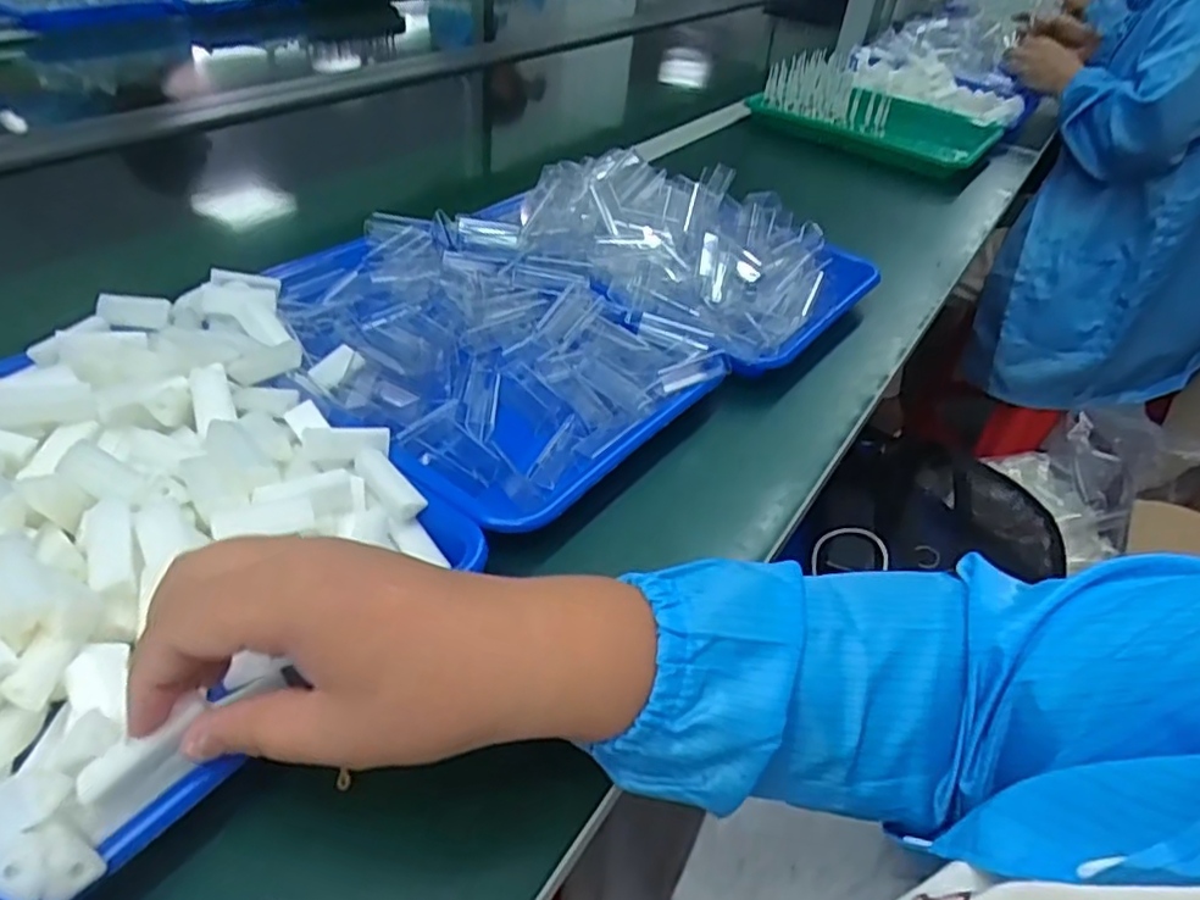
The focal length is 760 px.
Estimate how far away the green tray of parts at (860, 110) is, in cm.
110.7
